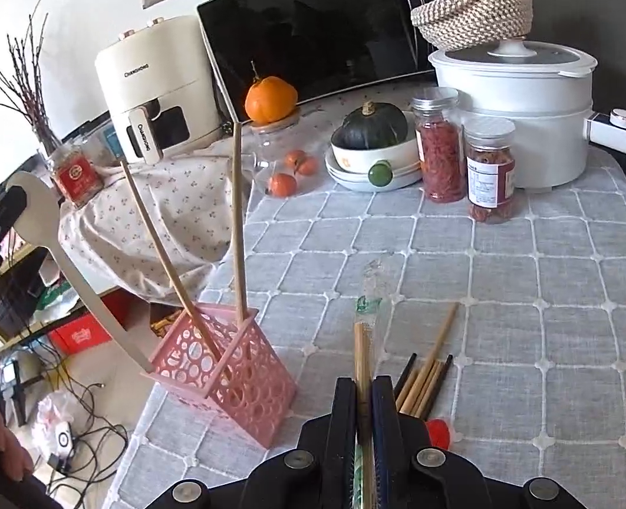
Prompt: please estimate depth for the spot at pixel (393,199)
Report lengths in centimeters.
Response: 49.1 centimeters

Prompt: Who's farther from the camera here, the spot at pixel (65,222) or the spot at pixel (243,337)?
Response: The spot at pixel (65,222)

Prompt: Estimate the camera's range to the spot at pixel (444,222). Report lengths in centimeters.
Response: 42.3 centimeters

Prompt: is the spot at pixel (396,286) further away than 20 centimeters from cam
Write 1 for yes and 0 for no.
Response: 1

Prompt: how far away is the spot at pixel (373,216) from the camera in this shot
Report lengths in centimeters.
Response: 47.3 centimeters

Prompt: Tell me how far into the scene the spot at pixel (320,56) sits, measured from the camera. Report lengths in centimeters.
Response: 56.2 centimeters

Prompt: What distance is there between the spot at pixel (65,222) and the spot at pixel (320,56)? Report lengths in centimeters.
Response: 63.9 centimeters

